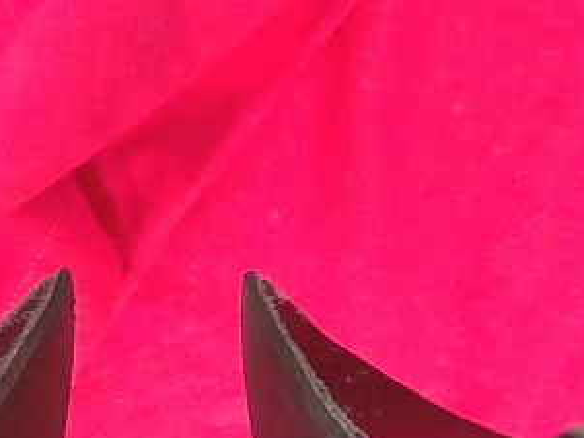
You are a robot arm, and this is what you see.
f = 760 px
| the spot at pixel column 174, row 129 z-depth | 18.8 centimetres |
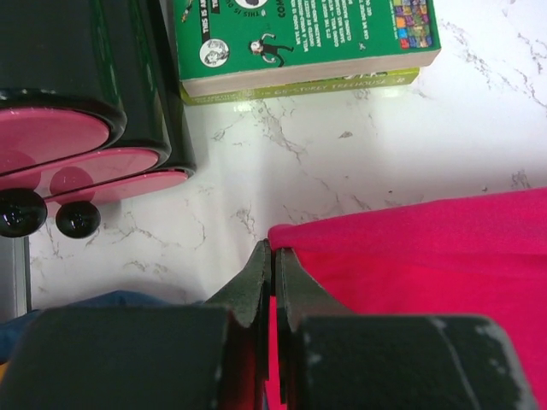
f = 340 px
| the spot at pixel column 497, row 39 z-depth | 29.3 centimetres |
